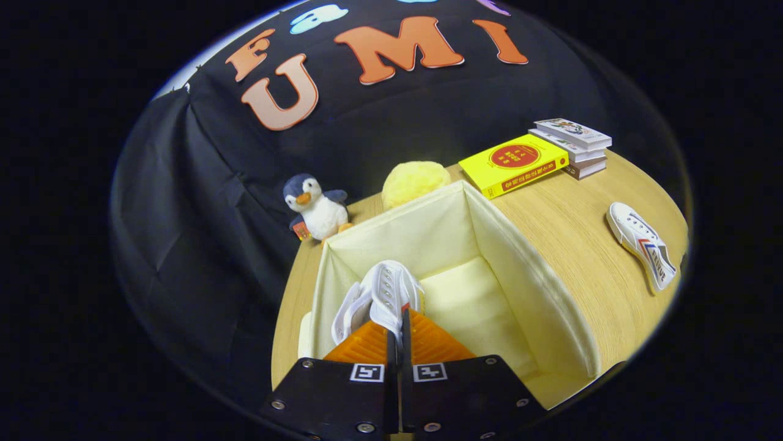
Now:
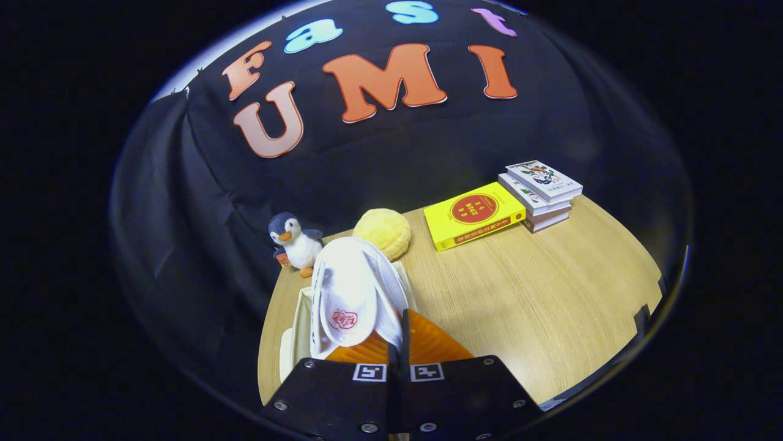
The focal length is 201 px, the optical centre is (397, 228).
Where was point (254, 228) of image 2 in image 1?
[267, 207]
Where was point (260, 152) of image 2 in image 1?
[272, 126]
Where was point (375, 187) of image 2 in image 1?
[399, 148]
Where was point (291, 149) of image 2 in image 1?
[306, 116]
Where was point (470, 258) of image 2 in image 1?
[523, 203]
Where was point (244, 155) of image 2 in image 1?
[254, 134]
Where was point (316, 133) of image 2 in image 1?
[332, 97]
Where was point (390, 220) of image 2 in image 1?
[426, 166]
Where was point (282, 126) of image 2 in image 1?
[295, 95]
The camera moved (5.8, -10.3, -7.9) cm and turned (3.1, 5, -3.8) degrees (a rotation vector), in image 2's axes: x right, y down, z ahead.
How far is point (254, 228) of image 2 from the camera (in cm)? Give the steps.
In image 1: (267, 207)
Lens distortion: too large to triangulate
Depth ≈ 81.9 cm
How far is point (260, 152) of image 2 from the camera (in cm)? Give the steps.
In image 1: (272, 126)
Lens distortion: too large to triangulate
Depth ≈ 62.0 cm
